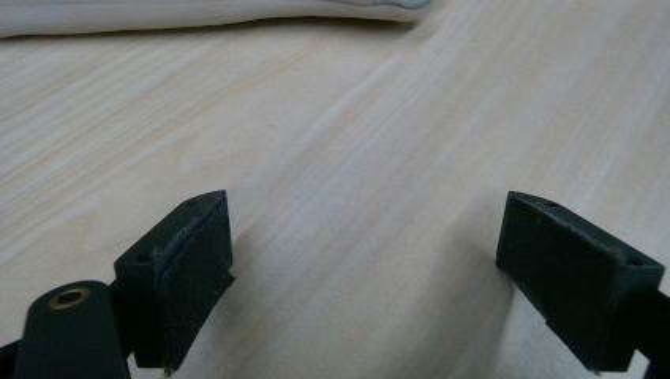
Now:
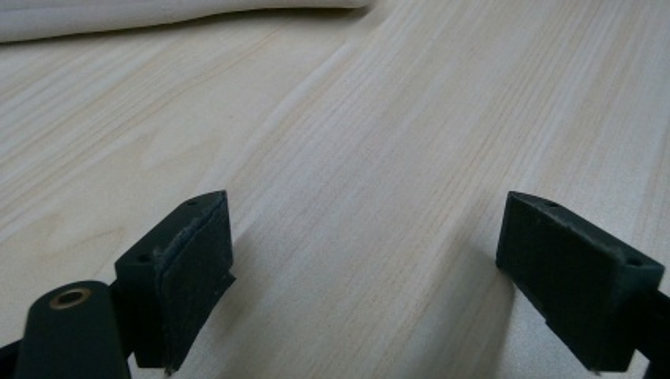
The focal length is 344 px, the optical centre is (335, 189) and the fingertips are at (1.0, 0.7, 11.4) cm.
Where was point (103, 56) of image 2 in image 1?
[148, 54]
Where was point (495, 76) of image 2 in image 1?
[547, 103]
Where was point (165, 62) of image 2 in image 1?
[208, 64]
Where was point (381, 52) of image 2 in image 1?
[428, 69]
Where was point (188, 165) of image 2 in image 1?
[226, 172]
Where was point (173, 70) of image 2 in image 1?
[215, 73]
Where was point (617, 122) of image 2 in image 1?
out of view
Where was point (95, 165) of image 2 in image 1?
[134, 165]
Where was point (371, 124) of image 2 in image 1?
[414, 144]
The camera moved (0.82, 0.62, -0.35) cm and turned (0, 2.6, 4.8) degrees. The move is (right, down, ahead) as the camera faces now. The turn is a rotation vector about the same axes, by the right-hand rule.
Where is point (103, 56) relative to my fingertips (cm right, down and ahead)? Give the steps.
Match in image 1: (148, 54)
Lens distortion: small, but the parallax is too slight for a reliable depth
Depth by eye ≈ 14.5 cm
Right of the camera ≈ -9.9 cm
Down from the camera ≈ -5.7 cm
From the fingertips = (right, down, depth) - fingertips = (-9.9, -5.7, 14.5) - (1.0, 0.7, 11.4) = (-10.9, -6.4, 3.1) cm
Between the fingers? no
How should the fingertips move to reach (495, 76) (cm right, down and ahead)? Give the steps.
Match in image 1: (547, 103)
Lens distortion: small
With the camera's turn undone = (547, 103) rotated by (0, -2.6, -4.8) degrees = (518, 89)
Shift in x = 518 - 495 = 23 px
Pixels from centre = 518 - 335 = 183 px
Depth = (focal length × move right - pixels from centre × move ahead) / shift = (344 × 0.82 - 183 × (-0.35)) / 23 = (282.08 - (-64.05)) / 23 = 346.13 / 23 = 15.0 cm
Right of the camera = (x - centre x) × depth / focal length = (495 - 335) × 15.0 / 344 = 7.0 cm
Down from the camera = (y - centre y) × depth / focal length = (76 - 189) × 15.0 / 344 = -4.9 cm
From the fingertips = (right, down, depth) - fingertips = (7.0, -4.9, 15.0) - (1.0, 0.7, 11.4) = (6.0, -5.6, 3.6) cm
Between the fingers? no
